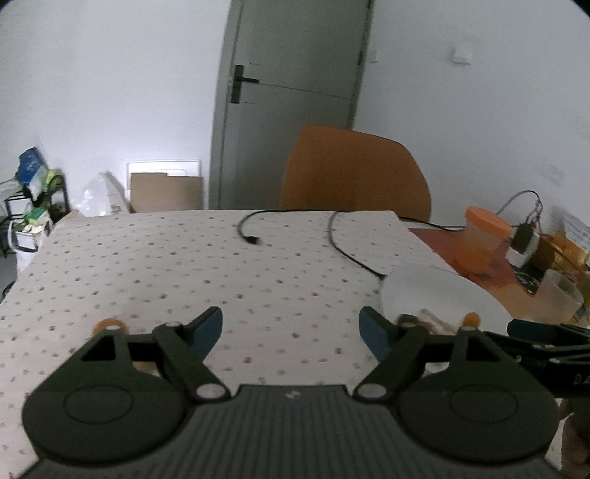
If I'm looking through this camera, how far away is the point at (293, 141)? It's roughly 160.9 cm from the lens.
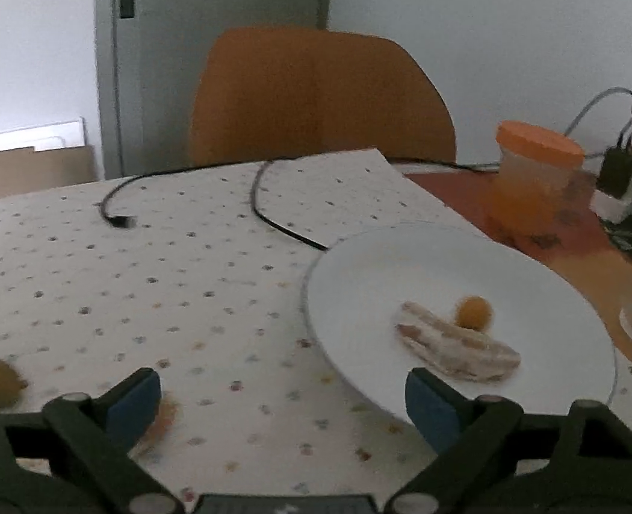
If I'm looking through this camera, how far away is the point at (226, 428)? It's roughly 21.4 cm from the lens.
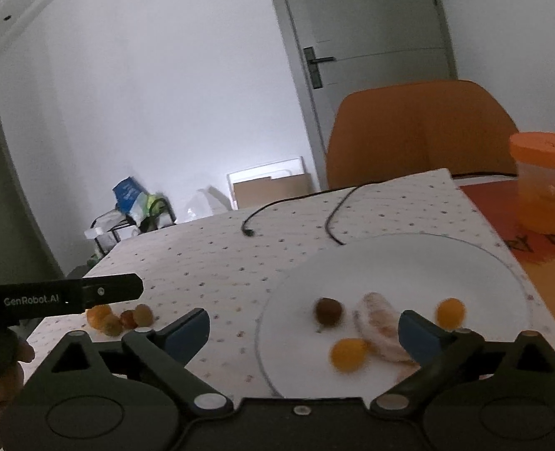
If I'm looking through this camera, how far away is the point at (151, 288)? It's roughly 41.2 cm from the lens.
